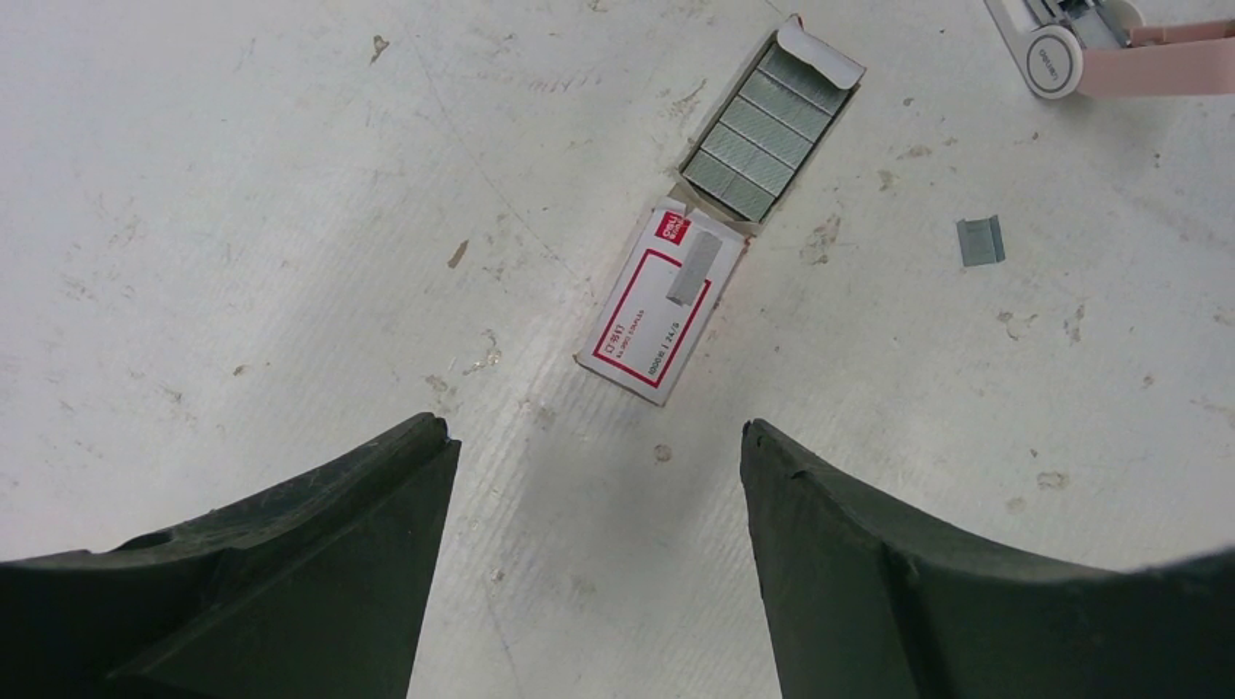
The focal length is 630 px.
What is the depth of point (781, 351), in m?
0.24
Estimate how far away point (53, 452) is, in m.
0.25
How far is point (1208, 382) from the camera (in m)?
0.23
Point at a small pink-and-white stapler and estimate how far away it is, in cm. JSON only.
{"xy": [1091, 51], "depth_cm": 21.7}
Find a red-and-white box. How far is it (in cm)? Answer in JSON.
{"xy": [688, 248], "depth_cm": 22.1}
